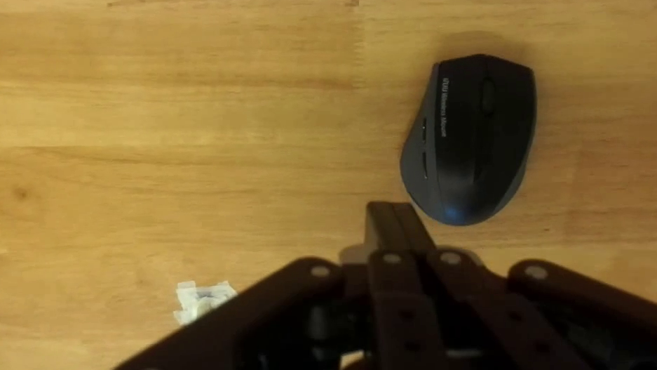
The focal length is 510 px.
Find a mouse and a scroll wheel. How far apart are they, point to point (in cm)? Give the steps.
Mouse: pixel (464, 154), depth ~ 27.6 cm
Scroll wheel: pixel (486, 83), depth ~ 26.6 cm
Gap across the image ~ 3.7 cm
Depth gap = 27.6 - 26.6 = 1.0 cm
Distance = sqrt(gap across the image**2 + depth gap**2) = sqrt(3.7**2 + 1.0**2) = 3.8 cm
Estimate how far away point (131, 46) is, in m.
0.28
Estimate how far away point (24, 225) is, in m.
0.33
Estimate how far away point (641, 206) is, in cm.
32.0
